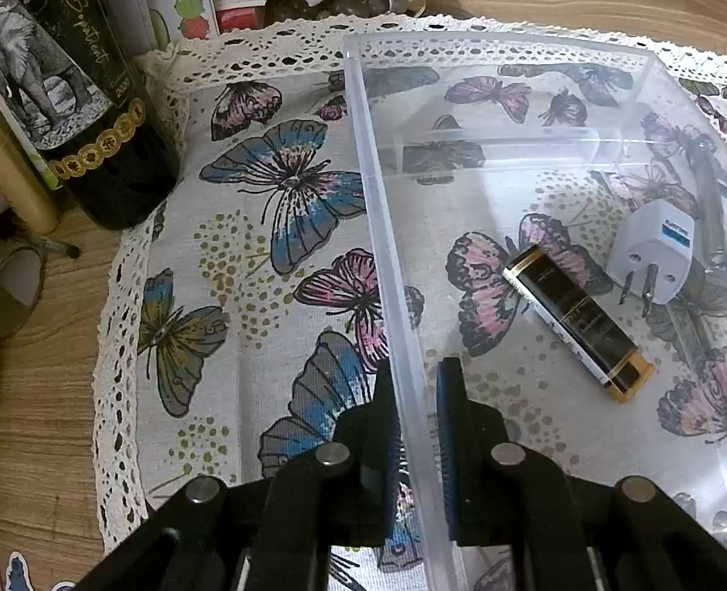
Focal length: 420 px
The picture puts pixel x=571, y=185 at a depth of 20.5 cm.
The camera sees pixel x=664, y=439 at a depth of 13.9 cm.
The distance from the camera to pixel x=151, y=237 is 20.4 cm.
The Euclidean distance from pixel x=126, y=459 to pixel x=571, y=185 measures 25.7 cm.
